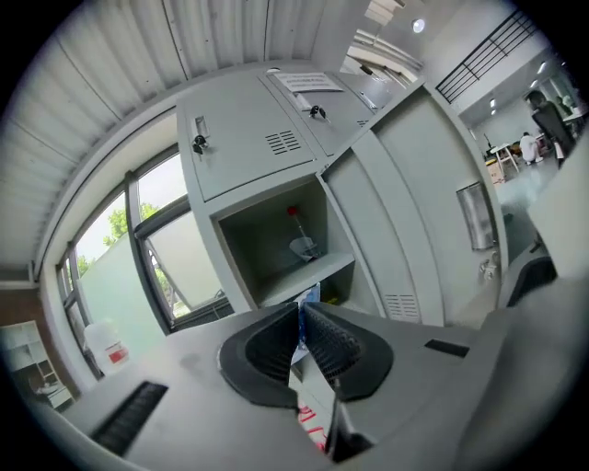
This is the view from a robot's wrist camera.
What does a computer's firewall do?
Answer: A firewall monitors network traffic and blocks connections that its rules don't allow.
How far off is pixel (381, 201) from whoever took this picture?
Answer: 21.5 cm.
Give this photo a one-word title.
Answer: Lockers
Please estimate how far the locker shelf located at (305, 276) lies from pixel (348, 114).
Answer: 50.6 cm.
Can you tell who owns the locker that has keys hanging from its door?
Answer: No, I can't tell from the photo who owns that locker.
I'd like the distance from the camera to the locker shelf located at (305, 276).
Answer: 34.8 cm.
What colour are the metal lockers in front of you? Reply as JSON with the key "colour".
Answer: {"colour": "grey"}
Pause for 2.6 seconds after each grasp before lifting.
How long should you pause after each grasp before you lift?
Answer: I should pause for 2.6 seconds after each grasp.
